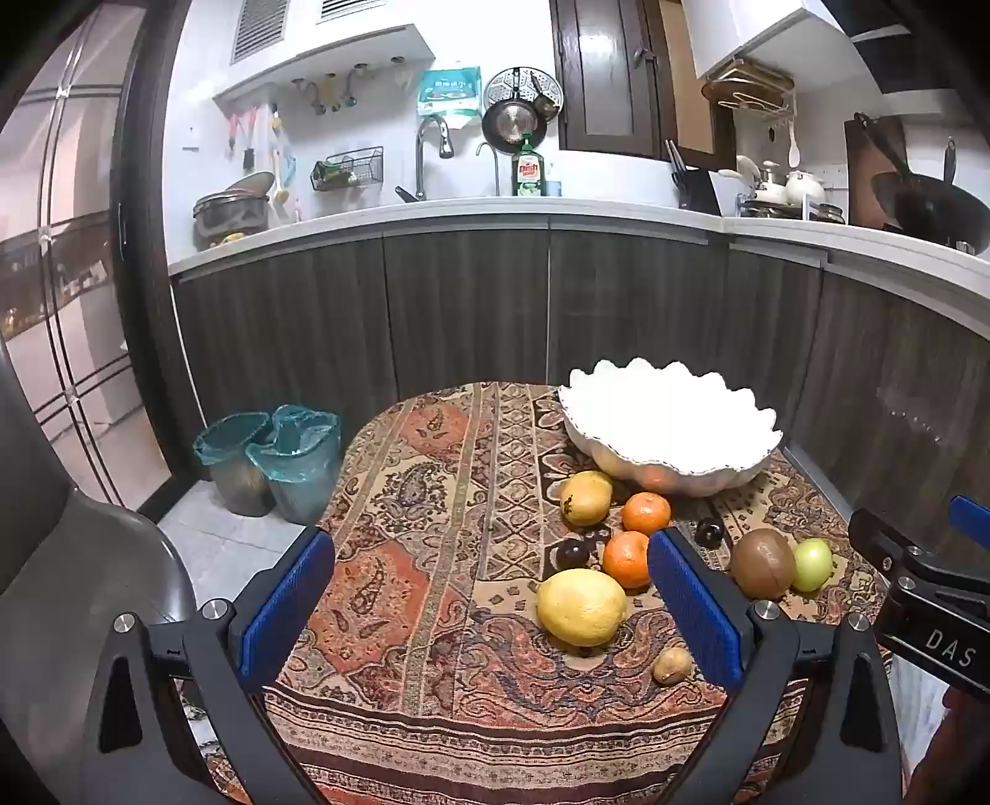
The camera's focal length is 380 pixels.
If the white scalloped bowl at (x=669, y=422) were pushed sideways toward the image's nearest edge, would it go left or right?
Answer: right
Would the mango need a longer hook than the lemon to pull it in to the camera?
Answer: yes
